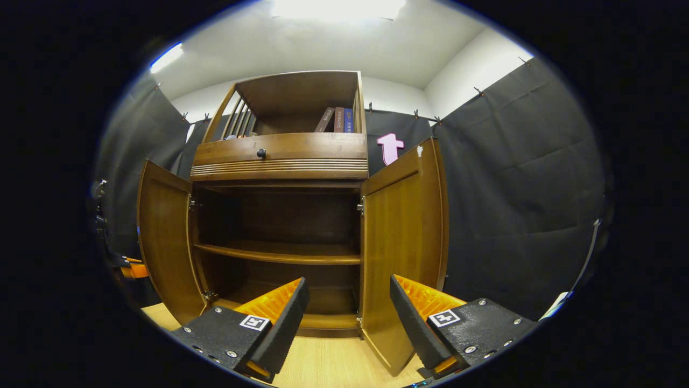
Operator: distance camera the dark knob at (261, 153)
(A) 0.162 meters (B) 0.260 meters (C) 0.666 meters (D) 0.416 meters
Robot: (D) 0.416 meters
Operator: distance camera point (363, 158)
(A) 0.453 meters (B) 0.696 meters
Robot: (A) 0.453 meters
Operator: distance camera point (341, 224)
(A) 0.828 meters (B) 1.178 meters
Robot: (A) 0.828 meters
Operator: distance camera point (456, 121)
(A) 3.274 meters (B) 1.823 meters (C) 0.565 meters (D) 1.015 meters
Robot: (D) 1.015 meters
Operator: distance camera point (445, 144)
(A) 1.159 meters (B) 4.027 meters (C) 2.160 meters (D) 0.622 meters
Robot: (A) 1.159 meters
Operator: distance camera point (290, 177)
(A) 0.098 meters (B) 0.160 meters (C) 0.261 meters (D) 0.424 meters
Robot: (D) 0.424 meters
